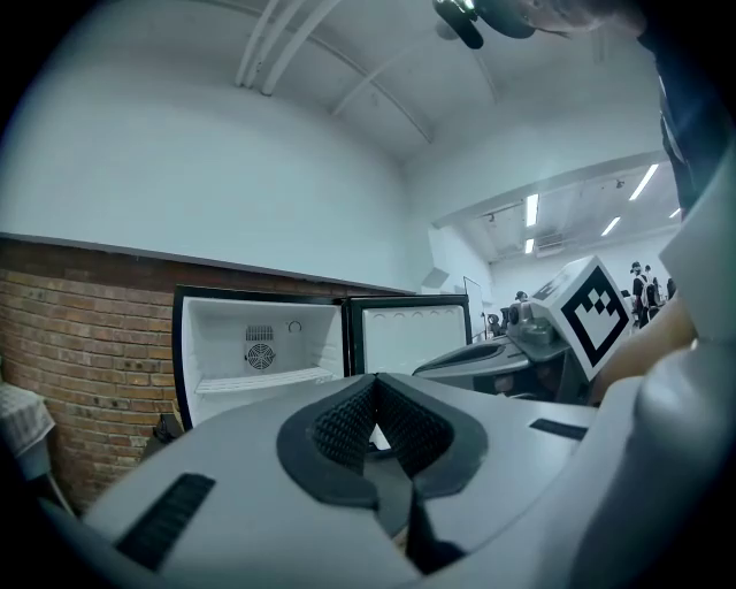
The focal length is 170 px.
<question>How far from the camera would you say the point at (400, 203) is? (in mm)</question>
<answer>1813 mm.</answer>
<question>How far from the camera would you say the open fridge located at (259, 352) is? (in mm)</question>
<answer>493 mm.</answer>
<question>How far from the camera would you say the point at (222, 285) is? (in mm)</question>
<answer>696 mm.</answer>
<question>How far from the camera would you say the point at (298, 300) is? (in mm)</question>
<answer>422 mm.</answer>
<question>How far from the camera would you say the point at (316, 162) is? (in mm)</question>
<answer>1072 mm.</answer>
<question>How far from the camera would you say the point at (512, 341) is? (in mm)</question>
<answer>146 mm.</answer>
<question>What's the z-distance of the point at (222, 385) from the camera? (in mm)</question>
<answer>308 mm.</answer>
